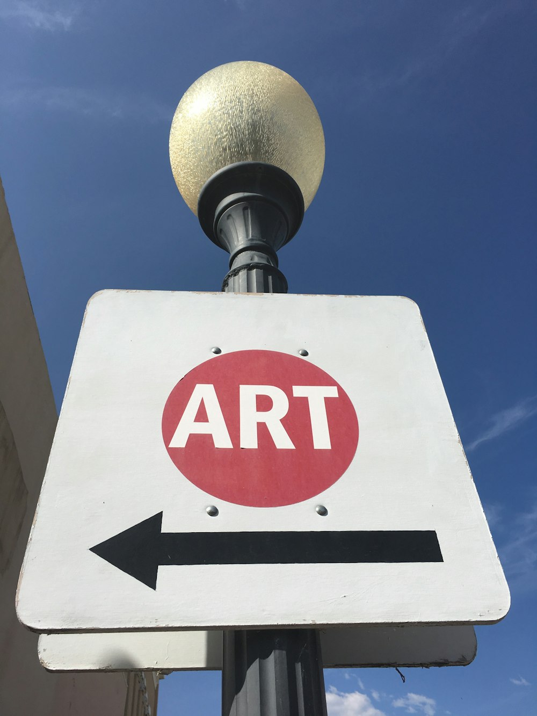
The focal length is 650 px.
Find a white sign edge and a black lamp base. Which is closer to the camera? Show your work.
White sign edge: pixel (210, 650), depth ≈ 107.1 cm
Black lamp base: pixel (251, 222), depth ≈ 137.7 cm
Depths: 107.1 < 137.7
Closer to the camera: white sign edge
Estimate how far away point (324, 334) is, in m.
1.10
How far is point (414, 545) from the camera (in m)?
0.84
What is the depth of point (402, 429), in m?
0.97
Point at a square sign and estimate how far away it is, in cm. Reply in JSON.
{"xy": [257, 473], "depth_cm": 89.6}
